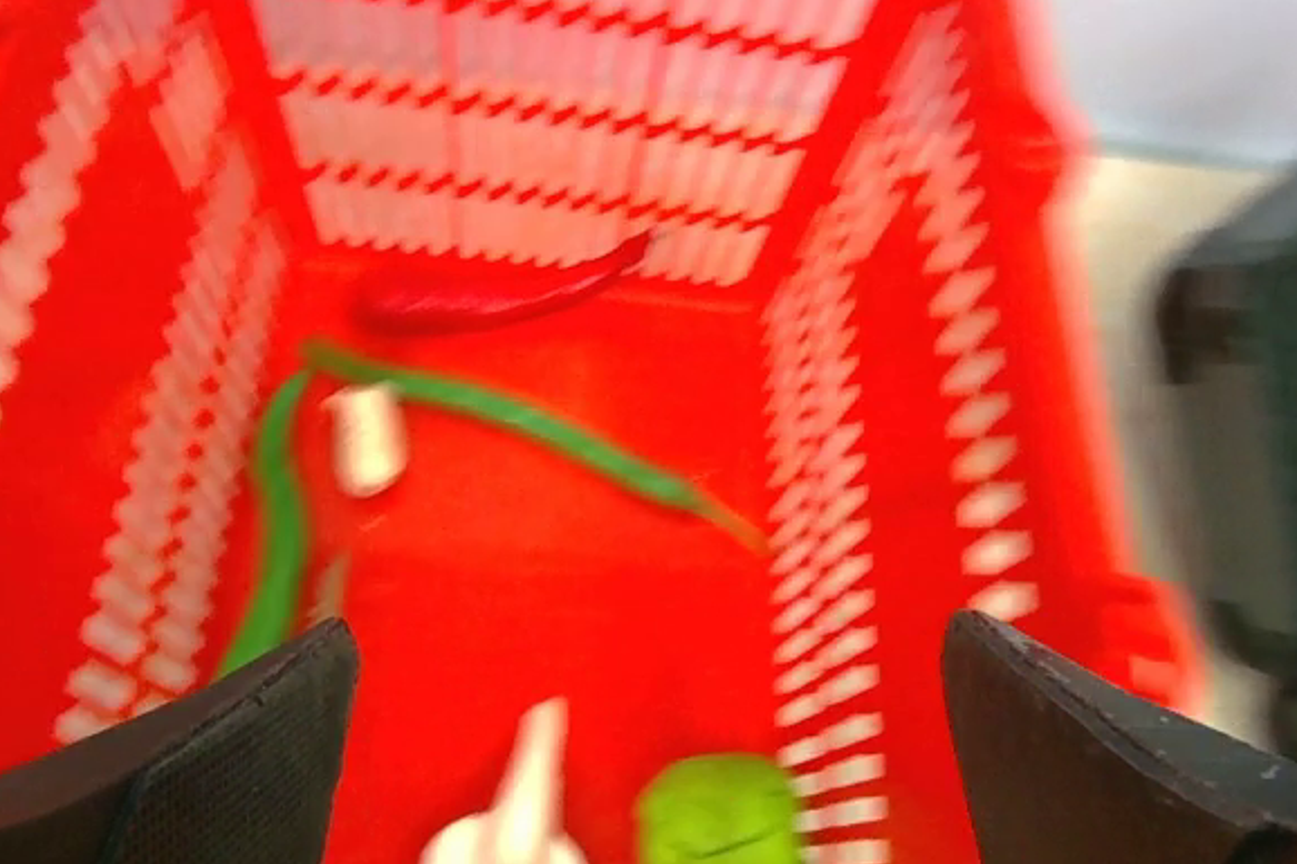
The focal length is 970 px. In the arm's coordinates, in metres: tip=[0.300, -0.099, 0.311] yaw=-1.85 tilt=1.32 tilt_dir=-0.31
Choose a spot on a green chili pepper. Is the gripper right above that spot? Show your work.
Green chili pepper: pixel (425, 387)
Spot straight below the gripper: (551, 846)
Gap right in the image: about -0.075 m
Gap up in the image: about 0.221 m
Image right, in the arm's axes = (cos(yaw), sin(yaw)) = (cos(-1.85), sin(-1.85)) = (-0.276, -0.961)
Image up, in the arm's axes = (-sin(yaw), cos(yaw)) = (0.961, -0.276)
Move = gap right * image right + gap up * image up = -0.075 * (-0.276, -0.961) + 0.221 * (0.961, -0.276) = (0.233, 0.011) m
New position = tip + move = (0.300, -0.099) + (0.233, 0.011) = (0.533, -0.088) m
Distance to move = sqrt(0.233^2 + 0.011^2) = 0.233 m
Lined up (within 0.02 m)? 0.233 >= 0.02, so no
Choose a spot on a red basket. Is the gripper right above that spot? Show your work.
Red basket: pixel (207, 133)
Spot straight below the gripper: (551, 846)
Gap right in the image: about -0.162 m
Gap up in the image: about 0.263 m
Image right, in the arm's axes = (cos(yaw), sin(yaw)) = (cos(-1.85), sin(-1.85)) = (-0.276, -0.961)
Image up, in the arm's axes = (-sin(yaw), cos(yaw)) = (0.961, -0.276)
Move = gap right * image right + gap up * image up = -0.162 * (-0.276, -0.961) + 0.263 * (0.961, -0.276) = (0.297, 0.083) m
New position = tip + move = (0.300, -0.099) + (0.297, 0.083) = (0.597, -0.016) m
Distance to move = sqrt(0.297^2 + 0.083^2) = 0.308 m
Lined up (within 0.02 m)? 0.308 >= 0.02, so no
